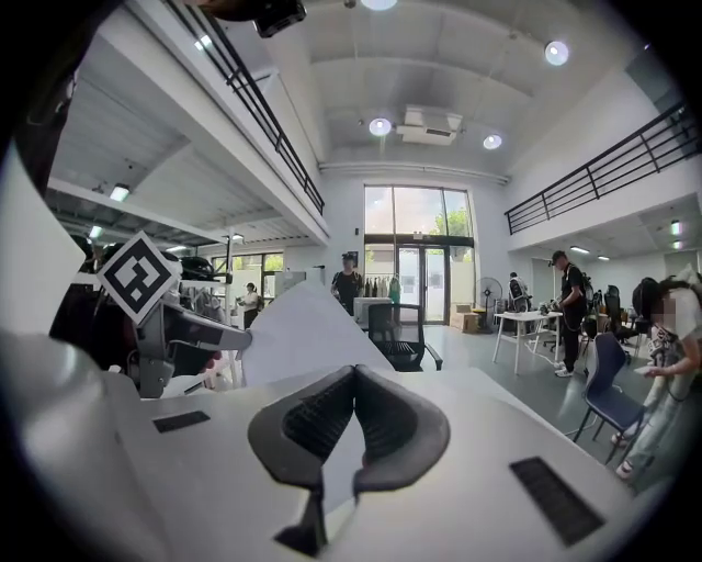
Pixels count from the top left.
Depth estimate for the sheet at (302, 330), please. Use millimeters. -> The camera is 239 millimeters from the sheet at (302, 330).
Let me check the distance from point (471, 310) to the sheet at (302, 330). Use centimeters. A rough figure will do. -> Approximately 545 centimeters.
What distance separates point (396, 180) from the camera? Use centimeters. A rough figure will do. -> Depth: 479 centimeters.
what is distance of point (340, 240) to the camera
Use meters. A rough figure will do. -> Somewhere near 4.80 meters.
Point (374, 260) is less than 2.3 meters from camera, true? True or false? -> false
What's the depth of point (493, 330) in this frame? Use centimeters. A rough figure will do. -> It's about 384 centimeters away.
